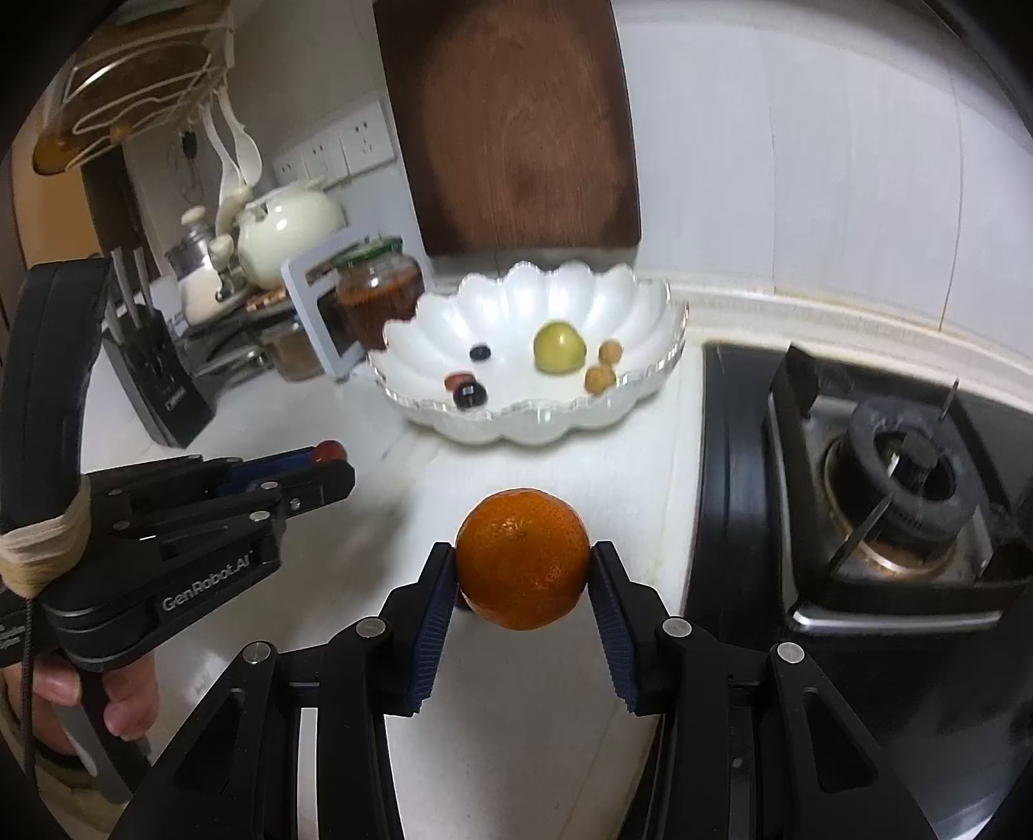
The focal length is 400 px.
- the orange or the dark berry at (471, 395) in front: The orange.
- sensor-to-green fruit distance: 33.8 centimetres.
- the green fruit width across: 4.6 centimetres.
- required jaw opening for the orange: 3.9 centimetres.
